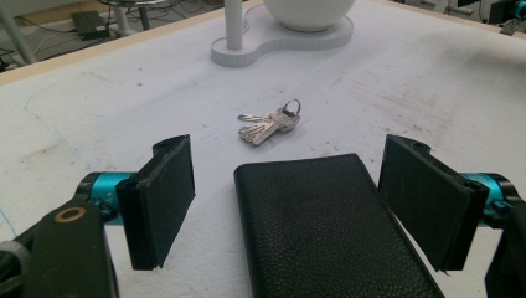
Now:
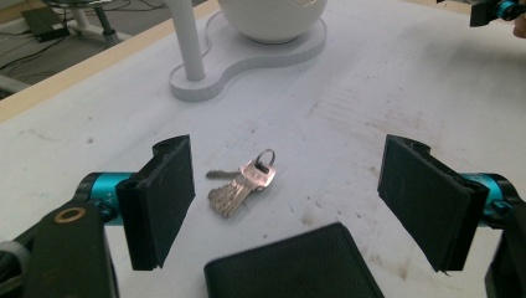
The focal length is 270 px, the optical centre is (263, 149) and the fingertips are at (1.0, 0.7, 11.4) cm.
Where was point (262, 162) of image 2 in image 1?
[288, 109]
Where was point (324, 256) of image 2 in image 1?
[340, 175]
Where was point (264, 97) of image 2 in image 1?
[293, 70]
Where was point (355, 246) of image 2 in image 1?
[367, 172]
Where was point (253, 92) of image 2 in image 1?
[283, 65]
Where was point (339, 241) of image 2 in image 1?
[353, 167]
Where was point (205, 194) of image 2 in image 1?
[236, 130]
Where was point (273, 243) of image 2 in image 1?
[295, 160]
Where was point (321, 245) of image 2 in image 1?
[338, 167]
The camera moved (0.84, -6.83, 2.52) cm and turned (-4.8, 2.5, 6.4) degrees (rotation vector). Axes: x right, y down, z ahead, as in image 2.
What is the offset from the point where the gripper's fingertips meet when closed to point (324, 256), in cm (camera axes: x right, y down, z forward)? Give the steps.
Match in image 1: (340, 175)
Lens distortion: small
With the camera's turn undone = (340, 175) rotated by (4.8, -2.5, -6.4) degrees = (328, 144)
Parallax in y = 144 − 256 = -112 px
Pixels from centre = 144 − 149 = -5 px
Depth = (focal length × move down − pixels from centre × move ahead) ÷ parallax = (270 × (-6.83) − (-5) × 2.52) ÷ (-112) = (-1844.1 − (-12.6)) ÷ (-112) = -1831.5 ÷ (-112) = 16.4 cm
Right of the camera = (x − centre x) × depth ÷ focal length = (324 − 263) × 16.4 ÷ 270 = 3.7 cm
Down from the camera = (y − centre y) × depth ÷ focal length = (256 − 149) × 16.4 ÷ 270 = 6.5 cm
From the fingertips = (right, down, depth) − fingertips = (3.7, 6.5, 16.4) − (1.0, 0.7, 11.4) = (2.7, 5.8, 5.0) cm
Is that point where the fingertips would close? no
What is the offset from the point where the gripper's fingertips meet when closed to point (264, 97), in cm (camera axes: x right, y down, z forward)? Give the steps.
Match in image 1: (293, 70)
Lens distortion: small
With the camera's turn undone = (293, 70) rotated by (4.8, -2.5, -6.4) degrees = (271, 43)
Parallax in y = 43 − 97 = -54 px
Pixels from centre = 43 − 149 = -106 px
Depth = (focal length × move down − pixels from centre × move ahead) ÷ parallax = (270 × (-6.83) − (-106) × 2.52) ÷ (-54) = (-1844.1 − (-267.12)) ÷ (-54) = -1576.98 ÷ (-54) = 29.2 cm
Right of the camera = (x − centre x) × depth ÷ focal length = (264 − 263) × 29.2 ÷ 270 = 0.1 cm
Down from the camera = (y − centre y) × depth ÷ focal length = (97 − 149) × 29.2 ÷ 270 = -5.6 cm
From the fingertips = (right, down, depth) − fingertips = (0.1, -5.6, 29.2) − (1.0, 0.7, 11.4) = (-0.9, -6.3, 17.8) cm
Is that point where the fingertips would close? no
